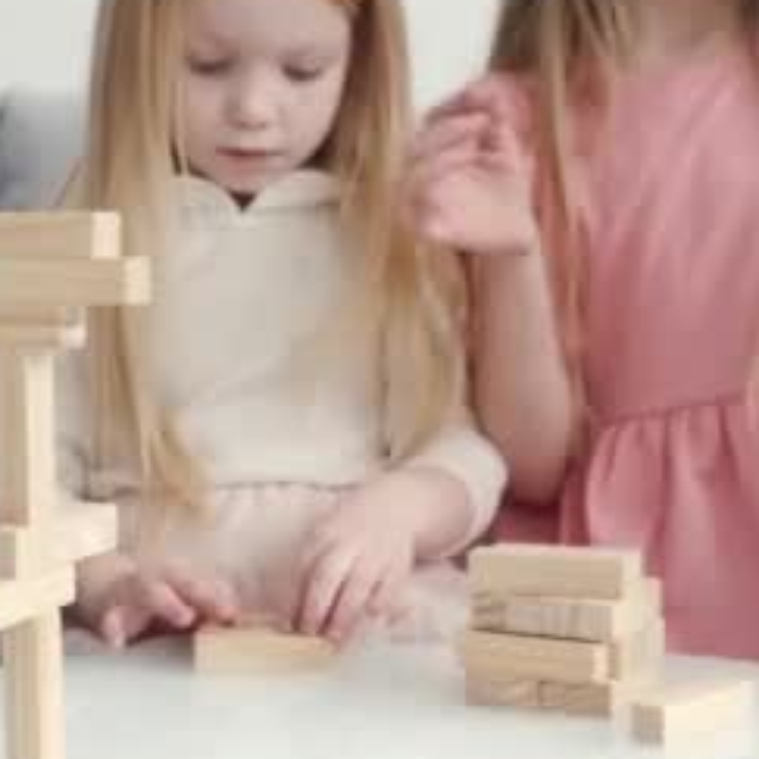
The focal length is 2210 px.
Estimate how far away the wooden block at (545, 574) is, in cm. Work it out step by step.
Edges: (467, 566), (644, 574)
Actual size ≈ 8.1 cm
Size in the image = √((644 − 467)² + (574 − 566)²) = 177 px
Distance from the camera = focal length × actual size / size in the image = 2210 × 8.1 / 177 = 101.1 cm
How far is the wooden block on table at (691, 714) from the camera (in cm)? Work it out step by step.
Edges: (630, 720), (754, 706)
Actual size ≈ 5.5 cm
Size in the image = √((754 − 630)² + (720 − 706)²) = 125 px
Distance from the camera = focal length × actual size / size in the image = 2210 × 5.5 / 125 = 97.2 cm
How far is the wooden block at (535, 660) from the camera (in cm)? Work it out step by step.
Edges: (461, 652), (610, 666)
Actual size ≈ 6.9 cm
Size in the image = √((610 − 461)² + (666 − 652)²) = 150 px
Distance from the camera = focal length × actual size / size in the image = 2210 × 6.9 / 150 = 101.7 cm
